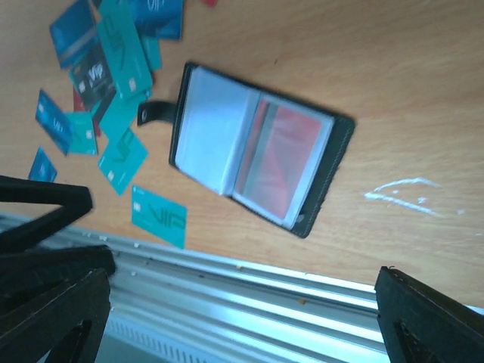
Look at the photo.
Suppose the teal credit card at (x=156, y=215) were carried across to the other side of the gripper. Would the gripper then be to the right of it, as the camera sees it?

No.

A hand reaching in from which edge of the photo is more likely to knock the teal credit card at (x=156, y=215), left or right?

Left.

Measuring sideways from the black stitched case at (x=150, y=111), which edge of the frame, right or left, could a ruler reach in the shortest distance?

Left.

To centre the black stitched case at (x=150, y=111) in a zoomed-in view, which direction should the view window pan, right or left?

Left.

